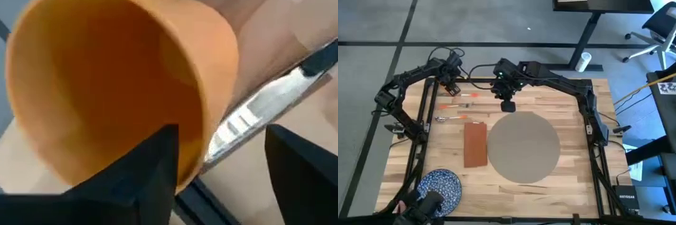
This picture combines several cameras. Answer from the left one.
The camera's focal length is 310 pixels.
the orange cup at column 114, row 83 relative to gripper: left by 5 centimetres; up by 0 centimetres; forward by 5 centimetres
